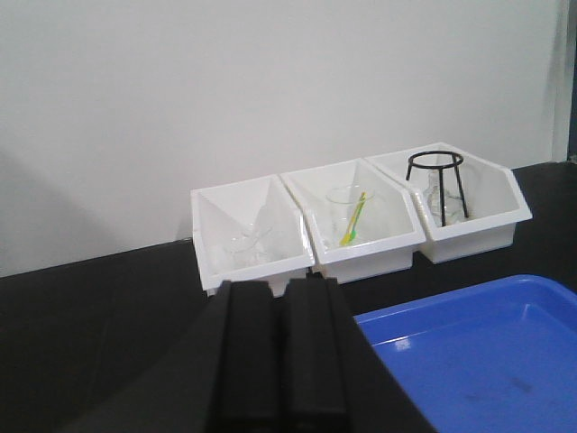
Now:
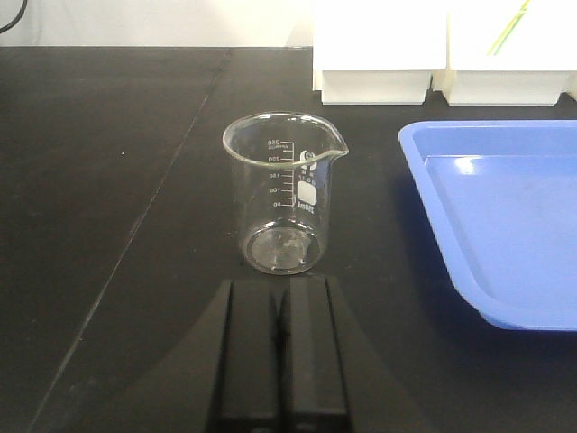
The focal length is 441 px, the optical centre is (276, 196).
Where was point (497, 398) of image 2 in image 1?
out of view
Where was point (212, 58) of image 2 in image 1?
[105, 271]
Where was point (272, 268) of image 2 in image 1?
out of view
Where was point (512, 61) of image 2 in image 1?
[366, 247]
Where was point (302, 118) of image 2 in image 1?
hidden
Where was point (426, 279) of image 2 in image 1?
out of view
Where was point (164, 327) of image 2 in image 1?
out of view
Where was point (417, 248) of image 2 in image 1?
out of view
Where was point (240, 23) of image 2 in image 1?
[127, 229]
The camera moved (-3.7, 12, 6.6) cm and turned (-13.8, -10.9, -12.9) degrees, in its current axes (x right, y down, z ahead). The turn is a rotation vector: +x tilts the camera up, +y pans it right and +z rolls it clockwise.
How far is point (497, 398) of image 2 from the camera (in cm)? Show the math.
In image 1: out of view, so can't triangulate
Depth by eye ≈ 24.0 cm
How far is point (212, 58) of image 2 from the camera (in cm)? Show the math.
In image 1: (105, 271)
Lens distortion: small
Without the rotation = (105, 271) rotated by (13.8, 10.9, 12.9) degrees = (196, 135)
Disparity in y = 135 - 58 = 77 px
Pixels from centre = 135 - 196 = -61 px
Depth = (focal length × move down - pixels from centre × move ahead) / disparity = (441 × 12 - (-61) × 6.6) / 77 = (5292 - (-402.6)) / 77 = 5694.6 / 77 = 74.0 cm
